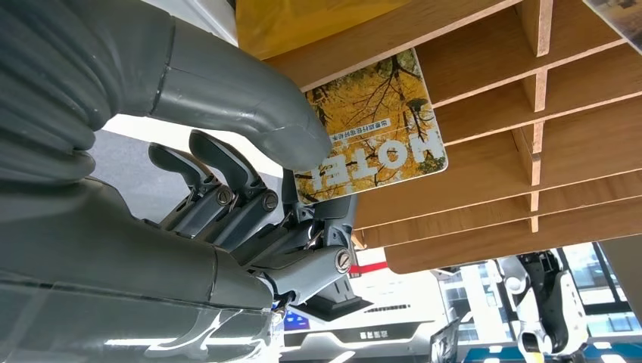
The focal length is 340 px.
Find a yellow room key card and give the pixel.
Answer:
(379, 122)

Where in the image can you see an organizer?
(484, 91)

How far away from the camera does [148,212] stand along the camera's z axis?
3.114 meters

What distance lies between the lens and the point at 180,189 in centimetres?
265.9

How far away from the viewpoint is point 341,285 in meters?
1.507

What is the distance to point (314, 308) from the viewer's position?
135.1cm
